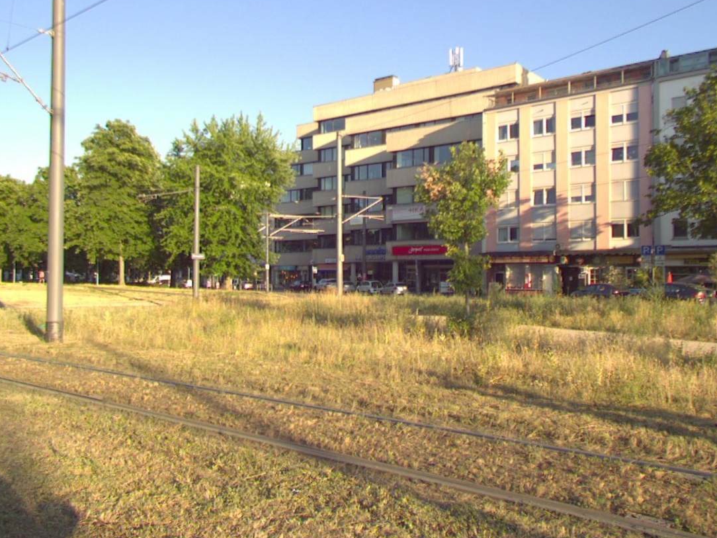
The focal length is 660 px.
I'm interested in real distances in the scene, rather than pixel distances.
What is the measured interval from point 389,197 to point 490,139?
21.5 metres

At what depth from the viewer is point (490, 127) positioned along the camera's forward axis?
5944 cm

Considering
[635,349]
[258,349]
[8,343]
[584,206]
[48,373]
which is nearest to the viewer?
[48,373]

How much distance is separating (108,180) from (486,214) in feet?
173

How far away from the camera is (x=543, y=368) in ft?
37.6

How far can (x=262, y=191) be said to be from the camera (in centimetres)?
5585

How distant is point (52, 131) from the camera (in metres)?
14.8

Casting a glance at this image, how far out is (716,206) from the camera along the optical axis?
39036 mm

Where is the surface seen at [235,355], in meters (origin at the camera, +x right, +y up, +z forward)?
(-2.38, -1.63, 12.66)

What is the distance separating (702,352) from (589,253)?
41.3m

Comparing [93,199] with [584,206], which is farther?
[93,199]

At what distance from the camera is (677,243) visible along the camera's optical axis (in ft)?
164

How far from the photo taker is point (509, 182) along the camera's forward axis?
15651 millimetres

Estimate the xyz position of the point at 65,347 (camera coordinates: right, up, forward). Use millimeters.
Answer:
(-6493, -1696, 14298)

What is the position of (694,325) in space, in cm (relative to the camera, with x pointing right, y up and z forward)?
(908, -147, 1844)

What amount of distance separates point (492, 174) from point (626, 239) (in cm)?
4074

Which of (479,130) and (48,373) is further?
(479,130)

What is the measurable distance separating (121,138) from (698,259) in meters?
51.5

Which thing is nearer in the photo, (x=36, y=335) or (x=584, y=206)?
(x=36, y=335)

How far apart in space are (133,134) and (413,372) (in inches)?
2318

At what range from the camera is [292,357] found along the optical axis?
12.2m

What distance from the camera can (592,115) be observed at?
54.0m

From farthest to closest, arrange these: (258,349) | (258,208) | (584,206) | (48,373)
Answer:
(258,208) → (584,206) → (258,349) → (48,373)
